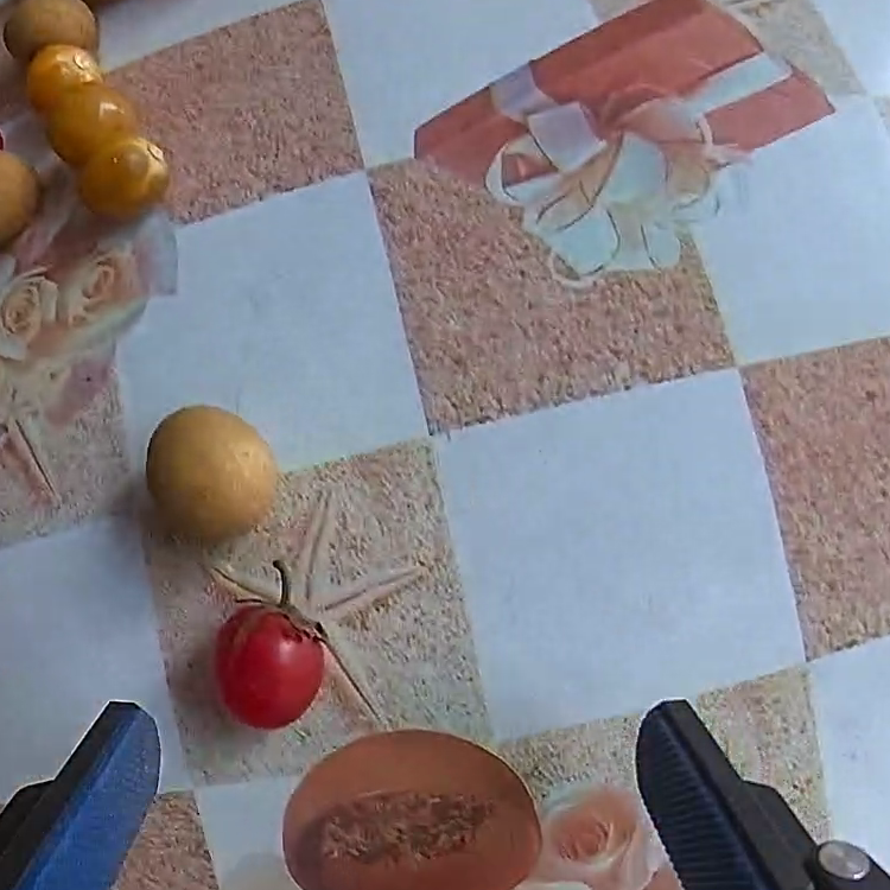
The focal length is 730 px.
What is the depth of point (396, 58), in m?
0.154
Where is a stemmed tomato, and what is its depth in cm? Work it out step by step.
Position in the image: (268, 665)
Endpoints: (227, 711), (307, 617)
Span in pixels = sqrt((307 - 227)**2 + (711 - 617)**2) = 123 px
Physical span ~ 2.4 cm
Depth = focal length * physical span / span in pixels = 730 * 2.4 / 123 = 14.2 cm
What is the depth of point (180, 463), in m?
0.132
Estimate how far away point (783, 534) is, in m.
0.134
